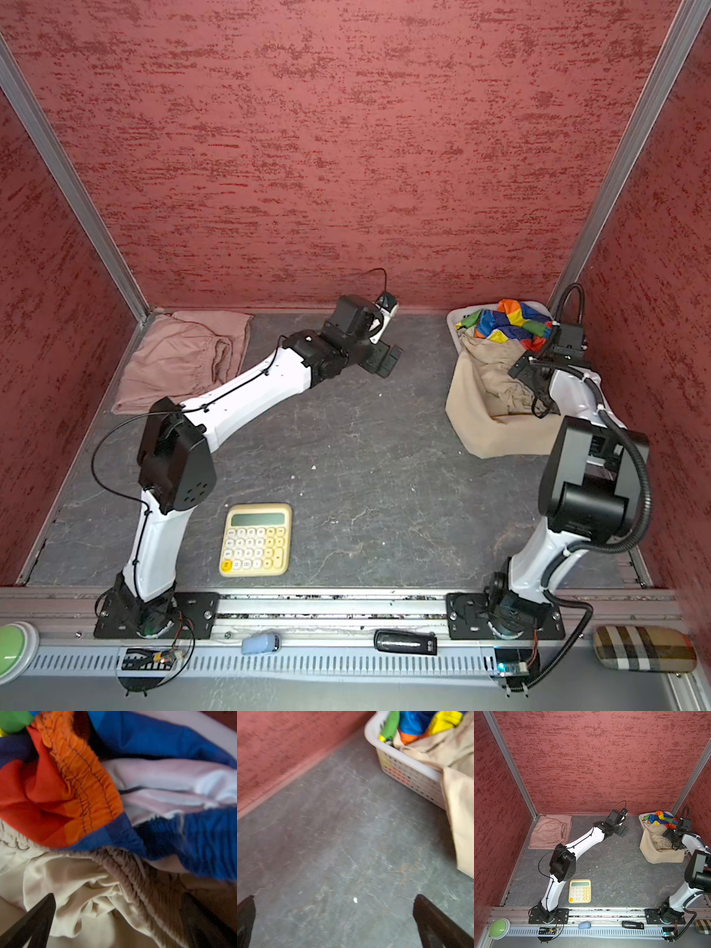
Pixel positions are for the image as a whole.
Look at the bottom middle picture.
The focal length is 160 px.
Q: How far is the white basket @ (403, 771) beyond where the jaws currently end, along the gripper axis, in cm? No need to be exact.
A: 23 cm
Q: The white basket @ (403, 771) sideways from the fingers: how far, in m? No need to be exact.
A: right: 0.13 m
